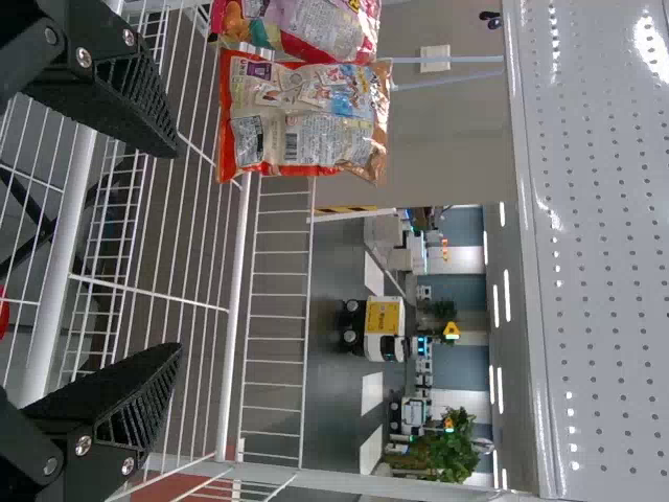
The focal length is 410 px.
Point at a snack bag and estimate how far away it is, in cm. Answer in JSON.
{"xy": [296, 119], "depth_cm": 47.9}
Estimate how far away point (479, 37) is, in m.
1.66
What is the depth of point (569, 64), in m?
0.49
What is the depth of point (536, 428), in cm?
40.9
